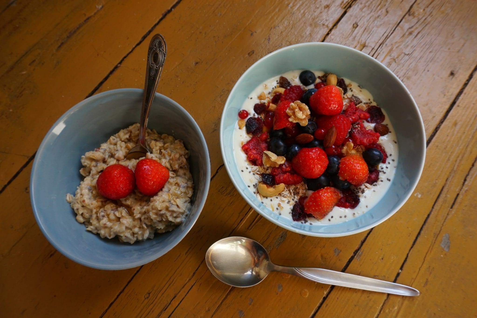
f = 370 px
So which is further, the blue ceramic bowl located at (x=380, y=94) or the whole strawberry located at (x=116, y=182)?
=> The blue ceramic bowl
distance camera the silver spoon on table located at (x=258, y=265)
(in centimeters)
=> 33.3cm
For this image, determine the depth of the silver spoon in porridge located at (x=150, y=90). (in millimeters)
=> 290mm
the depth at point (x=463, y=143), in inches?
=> 14.1in
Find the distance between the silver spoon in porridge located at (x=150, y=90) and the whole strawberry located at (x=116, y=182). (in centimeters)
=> 7.6cm
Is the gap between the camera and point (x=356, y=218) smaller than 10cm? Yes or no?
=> No
